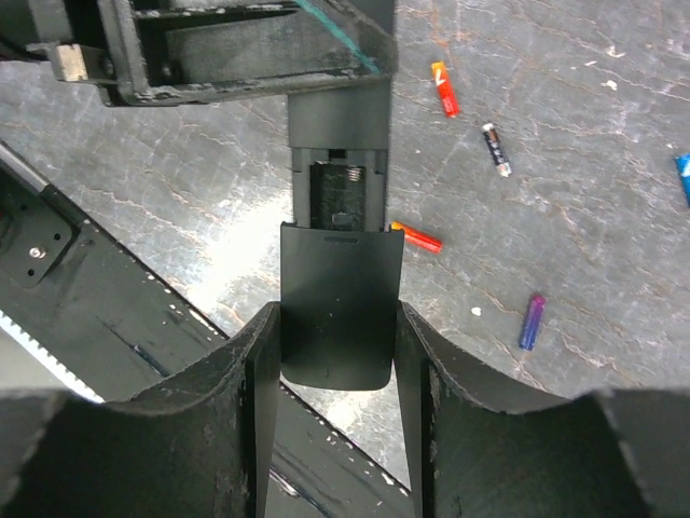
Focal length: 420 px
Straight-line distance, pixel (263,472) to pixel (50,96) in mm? 401
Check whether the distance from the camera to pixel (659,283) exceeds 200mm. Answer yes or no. Yes.
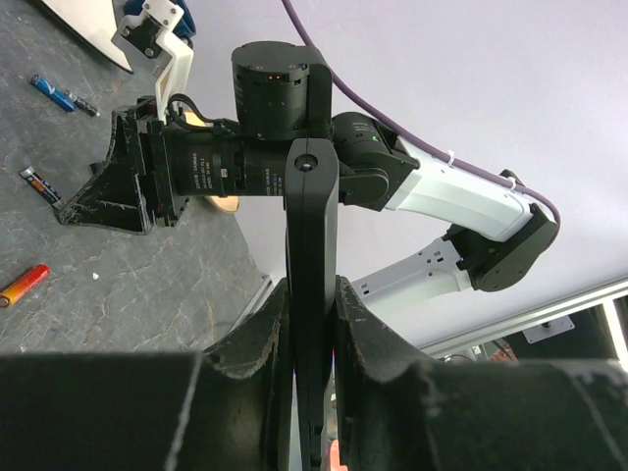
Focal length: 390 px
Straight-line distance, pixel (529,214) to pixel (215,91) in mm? 642
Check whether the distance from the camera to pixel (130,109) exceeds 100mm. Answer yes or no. Yes.
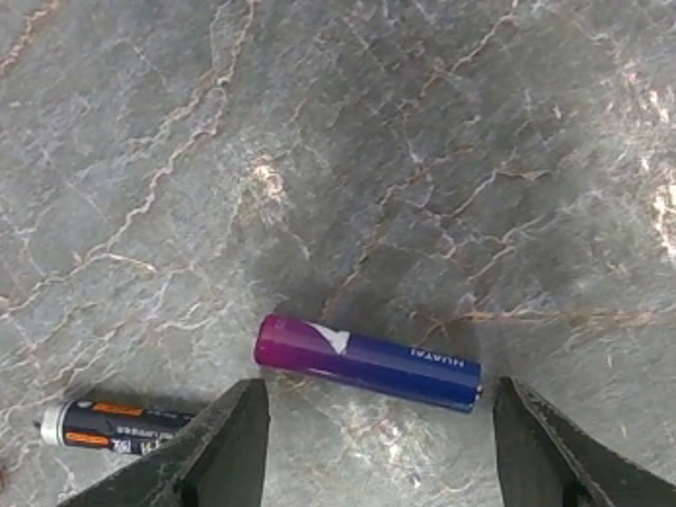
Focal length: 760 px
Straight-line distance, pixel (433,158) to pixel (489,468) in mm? 65
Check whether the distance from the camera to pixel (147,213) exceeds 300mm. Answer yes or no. No.
